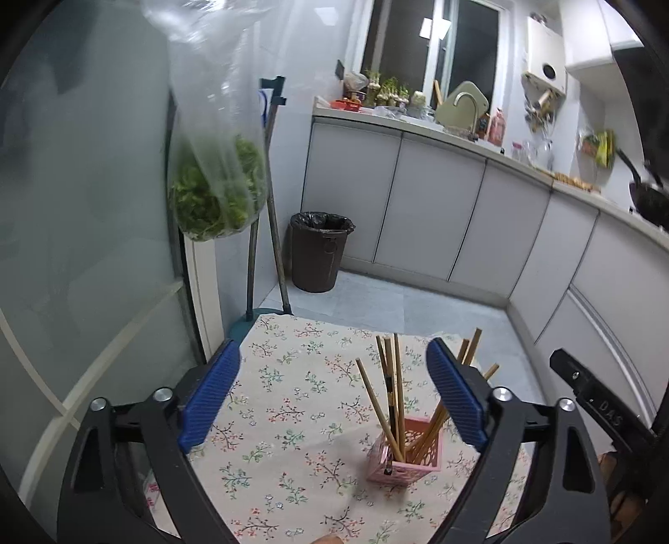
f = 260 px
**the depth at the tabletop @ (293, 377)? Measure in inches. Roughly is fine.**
approximately 17 in

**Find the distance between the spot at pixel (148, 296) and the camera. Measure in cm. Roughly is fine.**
approximately 27 cm

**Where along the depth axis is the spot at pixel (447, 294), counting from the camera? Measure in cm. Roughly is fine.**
approximately 130 cm

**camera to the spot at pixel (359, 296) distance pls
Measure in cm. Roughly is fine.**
approximately 119 cm

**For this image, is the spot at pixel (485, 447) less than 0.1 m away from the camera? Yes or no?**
yes

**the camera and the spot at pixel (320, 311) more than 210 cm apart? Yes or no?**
no

